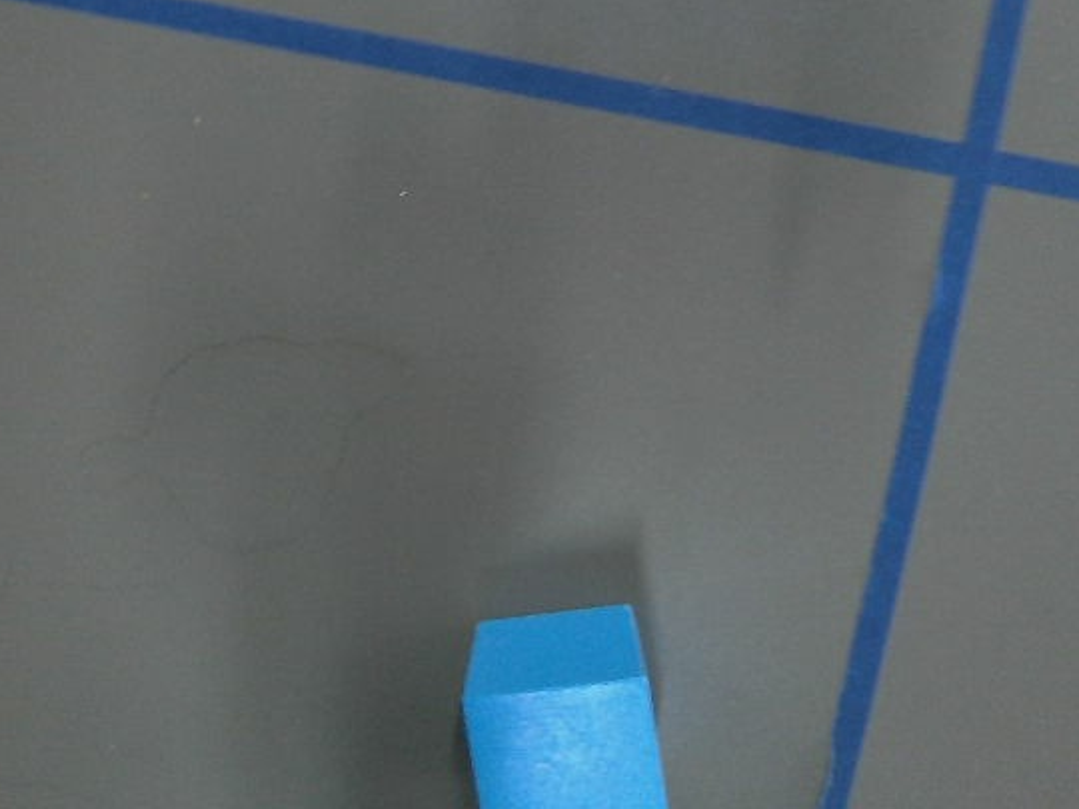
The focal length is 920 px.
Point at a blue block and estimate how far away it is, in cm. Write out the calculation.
Location: (558, 708)
Edge pixels: (466, 727), (650, 705)
Size in the image = sqrt((650 - 466)**2 + (727 - 705)**2) = 185 px
Actual size ~ 4.1 cm
Distance from the camera = focal length * actual size / size in the image = 920 * 4.1 / 185 = 20.4 cm
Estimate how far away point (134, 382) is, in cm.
23.0
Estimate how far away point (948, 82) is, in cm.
21.8
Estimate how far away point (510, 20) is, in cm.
21.5
